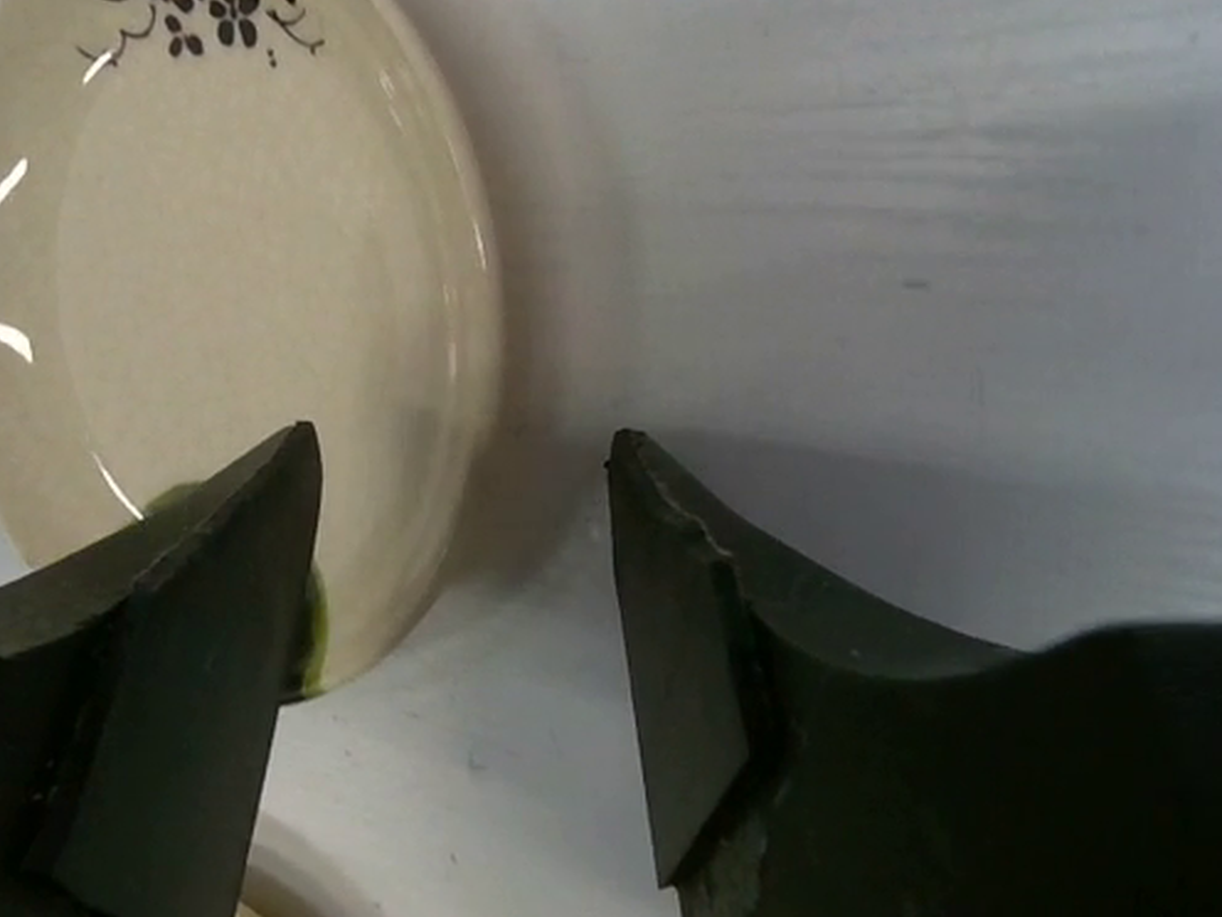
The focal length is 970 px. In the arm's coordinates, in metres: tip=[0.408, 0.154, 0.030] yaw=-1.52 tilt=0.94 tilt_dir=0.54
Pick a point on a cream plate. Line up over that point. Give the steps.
Cream plate: pixel (220, 232)
Going straight down, the gripper lands at: (513, 440)
Offset right in the picture ≈ -0.067 m
Offset up in the picture ≈ 0.035 m
Picture right, in the arm's axes = (cos(yaw), sin(yaw)) = (cos(-1.52), sin(-1.52)) = (0.051, -0.999)
Picture up, in the arm's axes = (-sin(yaw), cos(yaw)) = (0.999, 0.051)
Move = offset right × picture right + offset up × picture up = -0.067 × (0.051, -0.999) + 0.035 × (0.999, 0.051) = (0.032, 0.069) m
New position = tip + move = (0.408, 0.154) + (0.032, 0.069) = (0.440, 0.223) m
Length of the move = √(0.032² + 0.069²) = 0.076 m
Lined up already (within 0.02 m)? 0.076 ≥ 0.02, so no
